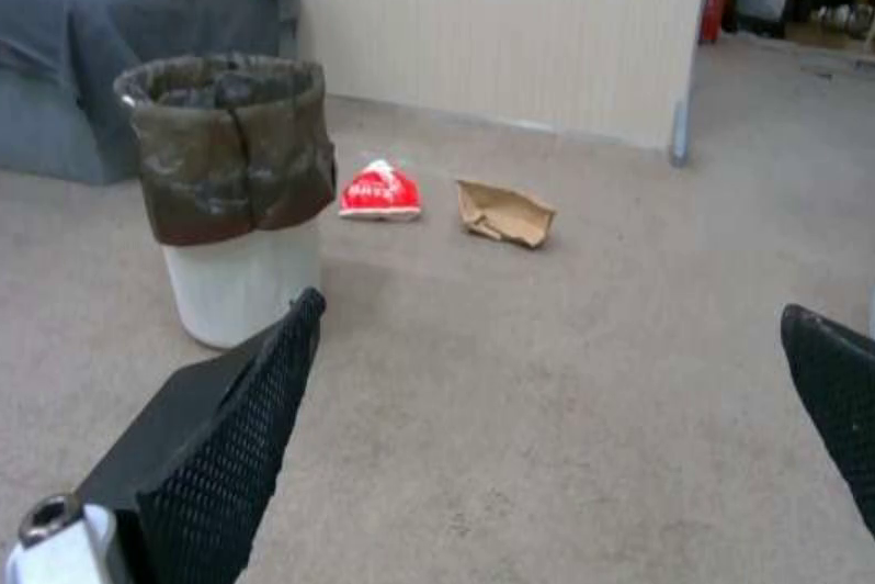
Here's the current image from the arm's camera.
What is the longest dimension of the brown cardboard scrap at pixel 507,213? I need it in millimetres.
185 mm.
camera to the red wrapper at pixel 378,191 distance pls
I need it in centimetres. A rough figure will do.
107 cm.
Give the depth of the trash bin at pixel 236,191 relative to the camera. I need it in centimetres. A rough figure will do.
63 cm.
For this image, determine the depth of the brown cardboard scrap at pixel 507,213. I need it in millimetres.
1034 mm.
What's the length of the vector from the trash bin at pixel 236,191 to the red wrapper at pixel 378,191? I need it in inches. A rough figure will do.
18 in.
